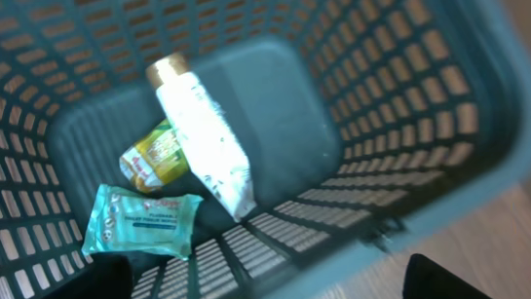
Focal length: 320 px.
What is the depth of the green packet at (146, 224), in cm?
37.9
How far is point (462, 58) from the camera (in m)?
0.247
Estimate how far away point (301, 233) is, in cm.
26.0
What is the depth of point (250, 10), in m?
0.394
